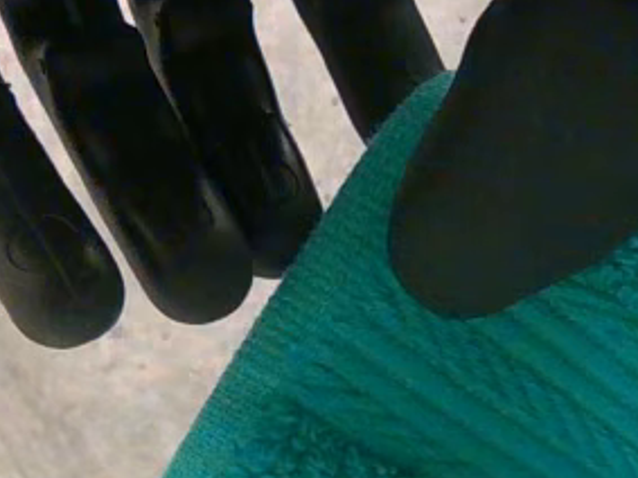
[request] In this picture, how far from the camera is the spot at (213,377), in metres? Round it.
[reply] 0.73 metres
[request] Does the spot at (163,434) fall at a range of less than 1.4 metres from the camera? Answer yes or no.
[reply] yes
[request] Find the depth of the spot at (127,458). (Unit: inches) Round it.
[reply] 27 inches
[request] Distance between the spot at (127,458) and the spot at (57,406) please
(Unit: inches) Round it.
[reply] 3 inches
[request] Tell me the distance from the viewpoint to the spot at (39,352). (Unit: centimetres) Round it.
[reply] 68 centimetres
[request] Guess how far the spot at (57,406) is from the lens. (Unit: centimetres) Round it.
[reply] 67 centimetres
